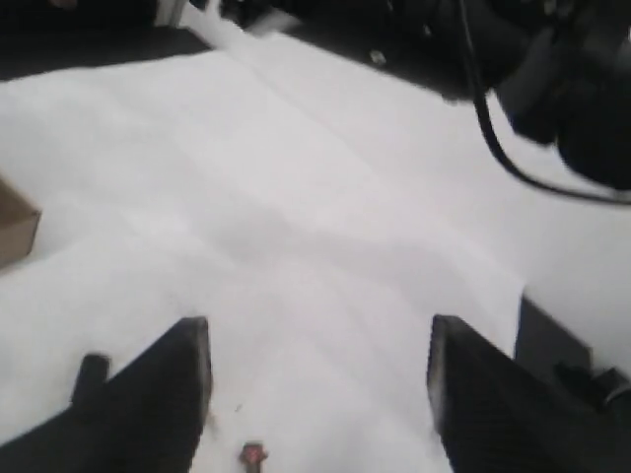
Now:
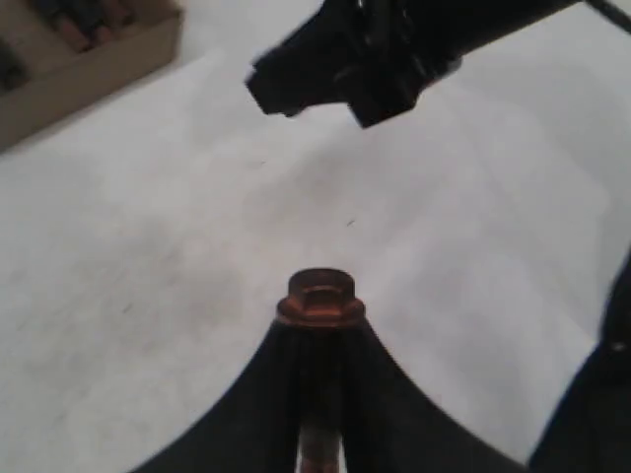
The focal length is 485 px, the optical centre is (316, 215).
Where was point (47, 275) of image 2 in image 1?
out of view
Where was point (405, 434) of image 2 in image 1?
on the gripper
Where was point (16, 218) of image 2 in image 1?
out of view
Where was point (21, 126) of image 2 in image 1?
out of view
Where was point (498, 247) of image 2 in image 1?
hidden
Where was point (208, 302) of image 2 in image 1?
out of view
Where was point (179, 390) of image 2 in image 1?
out of view
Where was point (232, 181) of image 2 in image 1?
hidden
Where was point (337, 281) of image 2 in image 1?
moved
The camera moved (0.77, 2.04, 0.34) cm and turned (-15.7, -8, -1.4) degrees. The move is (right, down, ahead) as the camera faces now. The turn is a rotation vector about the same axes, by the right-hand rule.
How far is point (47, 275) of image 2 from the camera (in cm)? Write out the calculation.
In image 1: out of view, so can't triangulate
Depth by eye ≈ 30.4 cm
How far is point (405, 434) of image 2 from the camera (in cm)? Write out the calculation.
In image 1: it moves with the camera, so can't triangulate
Depth by eye ≈ 6.9 cm
